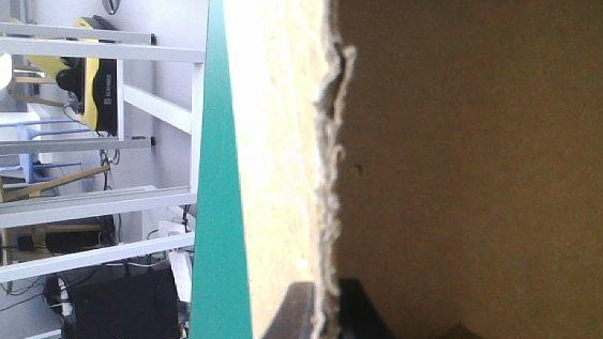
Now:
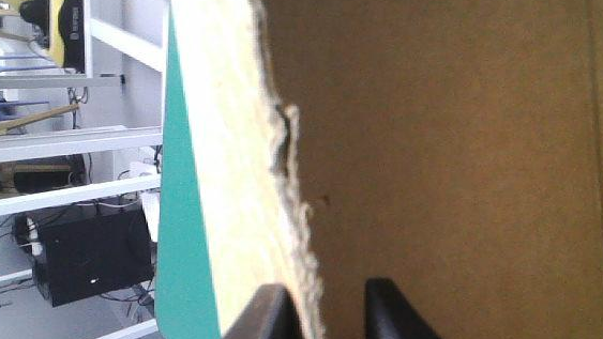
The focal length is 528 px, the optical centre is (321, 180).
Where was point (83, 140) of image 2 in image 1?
[113, 201]
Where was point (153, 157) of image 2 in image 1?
[182, 216]
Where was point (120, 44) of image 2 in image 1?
[151, 108]
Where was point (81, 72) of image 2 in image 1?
[113, 135]
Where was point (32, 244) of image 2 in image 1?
[62, 304]
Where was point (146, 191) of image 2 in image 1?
[174, 251]
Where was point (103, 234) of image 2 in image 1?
[131, 294]
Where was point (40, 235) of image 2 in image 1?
[70, 296]
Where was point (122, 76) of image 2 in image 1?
[152, 138]
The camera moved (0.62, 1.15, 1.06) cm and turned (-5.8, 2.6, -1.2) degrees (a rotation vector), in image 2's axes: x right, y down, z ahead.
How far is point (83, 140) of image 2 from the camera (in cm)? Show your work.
Match in image 1: (113, 201)
Lens distortion: small
With the camera's turn undone = (113, 201) rotated by (5.8, -2.6, 1.2) degrees = (85, 143)
Parallax in y = 143 - 140 = 3 px, too small to triangulate
Depth by eye ≈ 254.4 cm
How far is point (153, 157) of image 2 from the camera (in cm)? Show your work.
Match in image 1: (182, 216)
Lens distortion: small
With the camera's turn undone = (182, 216) rotated by (5.8, -2.6, 1.2) degrees = (156, 159)
Parallax in x = 156 - 153 = 3 px, too small to triangulate
Depth by eye ≈ 280.0 cm
